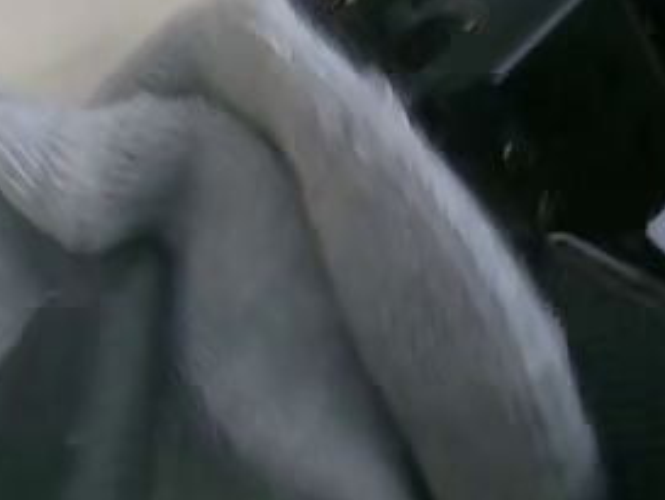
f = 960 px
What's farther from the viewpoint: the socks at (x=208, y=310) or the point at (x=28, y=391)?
socks at (x=208, y=310)

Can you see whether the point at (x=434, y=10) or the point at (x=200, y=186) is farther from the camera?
point at (x=434, y=10)

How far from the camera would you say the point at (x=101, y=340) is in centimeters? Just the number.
7.5

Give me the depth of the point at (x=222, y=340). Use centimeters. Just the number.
9.3

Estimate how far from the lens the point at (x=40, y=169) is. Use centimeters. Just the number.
9.5

